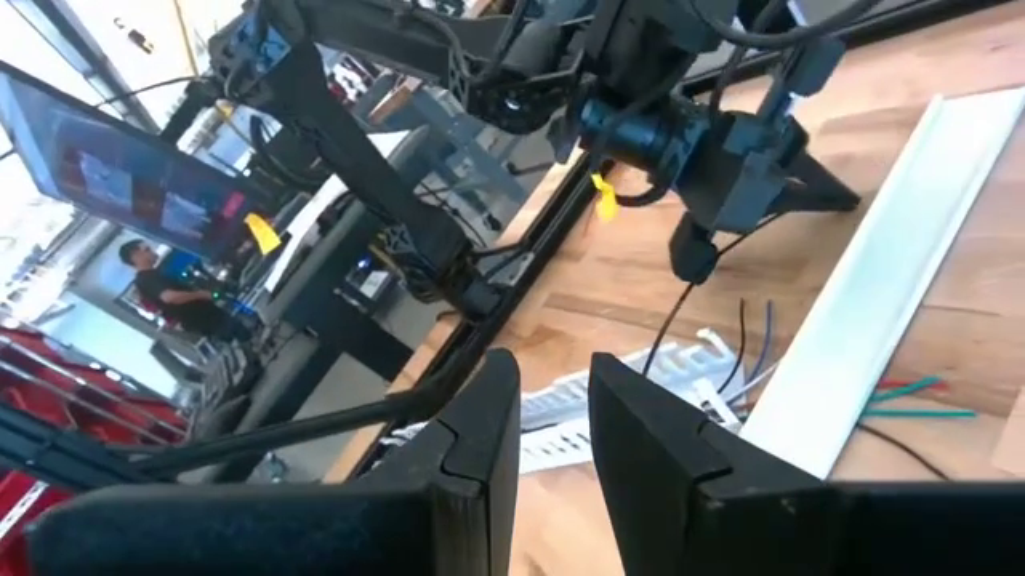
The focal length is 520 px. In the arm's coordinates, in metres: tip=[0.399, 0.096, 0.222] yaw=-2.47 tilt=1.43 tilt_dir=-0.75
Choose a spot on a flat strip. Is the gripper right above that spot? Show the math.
Flat strip: at (875, 296)
Going straight down, the gripper lands: below the image
Gap right in the image ≈ 0.082 m
Gap up in the image ≈ 0.185 m
Image right, in the arm's axes = (cos(yaw), sin(yaw)) = (cos(-2.47), sin(-2.47)) = (-0.783, -0.622)
Image up, in the arm's axes = (-sin(yaw), cos(yaw)) = (0.622, -0.783)
Move = gap right × image right + gap up × image up = 0.082 × (-0.783, -0.622) + 0.185 × (0.622, -0.783) = (0.051, -0.196) m
Goal = tip + move = (0.399, 0.096) + (0.051, -0.196) = (0.450, -0.100) m
Distance to move = √(0.051² + (-0.196)²) = 0.203 m
Lined up (within 0.02 m)? 0.203 ≥ 0.02, so no
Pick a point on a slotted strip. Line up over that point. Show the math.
Slotted strip: at (556, 444)
Going straight down, the gripper lands: below the image
Gap right in the image ≈ -0.153 m
Gap up in the image ≈ 0.193 m
Image right, in the arm's axes = (cos(yaw), sin(yaw)) = (cos(-2.47), sin(-2.47)) = (-0.783, -0.622)
Image up, in the arm's axes = (-sin(yaw), cos(yaw)) = (0.622, -0.783)
Move = gap right × image right + gap up × image up = -0.153 × (-0.783, -0.622) + 0.193 × (0.622, -0.783) = (0.240, -0.056) m
Goal = tip + move = (0.399, 0.096) + (0.240, -0.056) = (0.639, 0.040) m
Distance to move = √(0.240² + (-0.056)²) = 0.246 m
Lined up before the move (within 0.02 m)? 0.246 ≥ 0.02, so no
